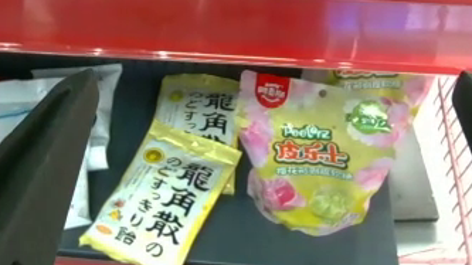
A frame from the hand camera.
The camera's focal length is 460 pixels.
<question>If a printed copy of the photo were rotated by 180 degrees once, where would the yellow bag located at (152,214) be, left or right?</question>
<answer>Right</answer>
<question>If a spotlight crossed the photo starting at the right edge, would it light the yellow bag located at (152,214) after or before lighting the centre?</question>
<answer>After</answer>
